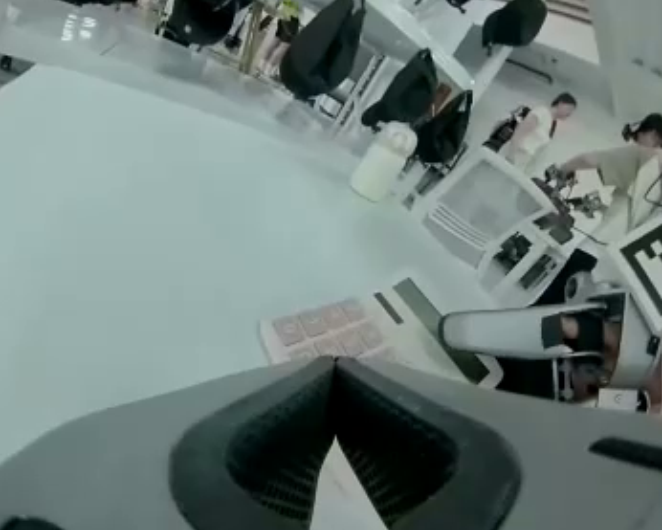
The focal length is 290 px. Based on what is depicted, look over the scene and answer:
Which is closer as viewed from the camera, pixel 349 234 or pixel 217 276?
pixel 217 276

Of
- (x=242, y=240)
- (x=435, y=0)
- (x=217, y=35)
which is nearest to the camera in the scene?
(x=242, y=240)

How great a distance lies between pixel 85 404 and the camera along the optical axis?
99 mm

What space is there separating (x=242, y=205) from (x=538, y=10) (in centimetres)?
103.7

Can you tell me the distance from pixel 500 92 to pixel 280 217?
469.7 cm

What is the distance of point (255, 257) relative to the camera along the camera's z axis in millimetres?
233

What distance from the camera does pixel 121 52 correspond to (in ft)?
1.475

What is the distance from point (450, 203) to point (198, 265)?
3.672 feet

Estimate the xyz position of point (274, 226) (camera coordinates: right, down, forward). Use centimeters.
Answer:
(-5.6, -3.7, 28.1)

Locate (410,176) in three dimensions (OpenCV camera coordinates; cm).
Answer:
(29.3, -31.8, 100.3)

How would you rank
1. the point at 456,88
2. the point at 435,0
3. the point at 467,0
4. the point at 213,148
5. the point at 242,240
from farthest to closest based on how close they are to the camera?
the point at 435,0 > the point at 456,88 > the point at 467,0 > the point at 213,148 > the point at 242,240

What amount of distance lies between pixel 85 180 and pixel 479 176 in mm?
1149

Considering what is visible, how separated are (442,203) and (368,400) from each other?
3.799ft

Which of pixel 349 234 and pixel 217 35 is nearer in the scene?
pixel 349 234

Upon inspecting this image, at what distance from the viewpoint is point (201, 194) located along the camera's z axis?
252mm

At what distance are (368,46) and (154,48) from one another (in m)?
0.946

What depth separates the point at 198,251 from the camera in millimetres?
201

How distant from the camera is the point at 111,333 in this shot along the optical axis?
127 millimetres

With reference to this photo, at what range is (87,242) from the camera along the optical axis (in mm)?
149

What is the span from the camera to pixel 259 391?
0.285 ft

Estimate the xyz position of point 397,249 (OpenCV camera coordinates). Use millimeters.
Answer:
(92, -20, 399)

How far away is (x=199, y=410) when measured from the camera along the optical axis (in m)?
0.073

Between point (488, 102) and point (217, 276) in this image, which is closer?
point (217, 276)
